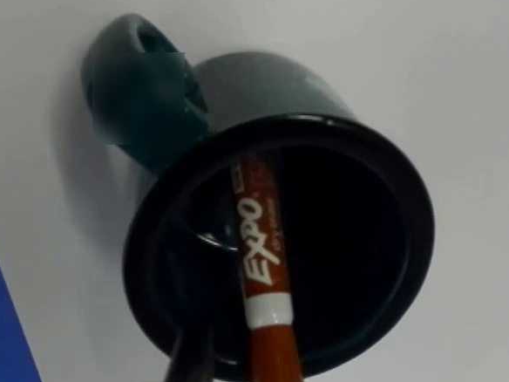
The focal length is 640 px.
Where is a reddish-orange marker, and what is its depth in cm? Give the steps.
Position in the image: (269, 316)
Edge pixels: (243, 285), (288, 279)
Apparent size = sqrt((288 - 243)^2 + (285 - 279)^2) = 45 px
Physical size ≈ 1.6 cm
Depth = focal length * physical size / apparent size = 640 * 1.6 / 45 = 22.8 cm
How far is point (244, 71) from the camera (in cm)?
24.1
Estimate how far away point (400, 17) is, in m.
0.265
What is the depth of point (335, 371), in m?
0.367
